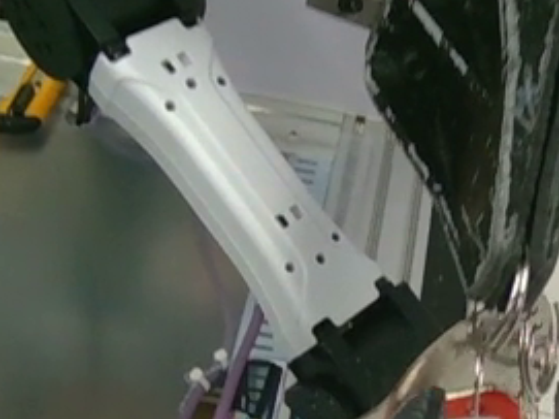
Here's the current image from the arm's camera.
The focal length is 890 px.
Of the two, the point at (x=25, y=358) and the point at (x=514, y=190), which is closest to the camera? Answer in a sentence. -> Of the point at (x=25, y=358) and the point at (x=514, y=190), the lower depth value goes to the point at (x=514, y=190).
How far apart are the point at (x=91, y=368) and the point at (x=514, y=190) in real space, point to point? Answer in a sentence. -> As the crow flies, the point at (x=91, y=368) to the point at (x=514, y=190) is 52.2 cm.
Relative to the camera, is the point at (x=147, y=58) farther off than the point at (x=91, y=368)? (yes/no) -> no
